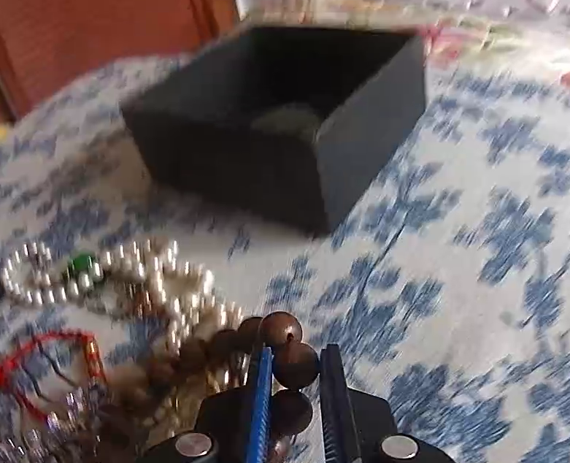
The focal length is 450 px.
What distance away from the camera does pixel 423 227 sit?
0.661ft

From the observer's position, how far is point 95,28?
993mm

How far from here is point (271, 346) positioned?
0.427 feet

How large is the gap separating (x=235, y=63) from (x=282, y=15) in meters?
1.143

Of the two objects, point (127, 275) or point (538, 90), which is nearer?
point (127, 275)

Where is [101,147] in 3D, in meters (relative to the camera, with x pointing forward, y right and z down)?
(0.329, -0.144, -0.066)

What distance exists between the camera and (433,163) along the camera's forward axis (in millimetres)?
235

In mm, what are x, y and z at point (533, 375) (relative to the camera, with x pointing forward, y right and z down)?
(137, 89, 51)

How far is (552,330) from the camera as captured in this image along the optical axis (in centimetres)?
14.8

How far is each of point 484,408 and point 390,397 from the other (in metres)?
0.034

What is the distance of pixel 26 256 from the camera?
0.244m

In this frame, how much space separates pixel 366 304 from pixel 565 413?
89mm

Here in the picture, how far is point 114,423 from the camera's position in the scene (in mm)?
146

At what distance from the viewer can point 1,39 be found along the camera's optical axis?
77.2 centimetres

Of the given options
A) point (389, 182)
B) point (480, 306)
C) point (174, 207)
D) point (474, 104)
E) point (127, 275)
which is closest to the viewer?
point (480, 306)

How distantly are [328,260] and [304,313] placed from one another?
30mm

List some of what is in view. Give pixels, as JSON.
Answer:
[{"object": "brown wooden bead bracelet", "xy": [295, 362]}]

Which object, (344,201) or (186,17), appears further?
(186,17)
